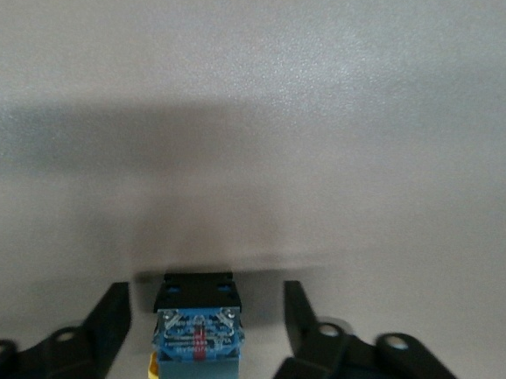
### What about the button at pixel (198, 326), within 0.65 in of the jaw tips?
no

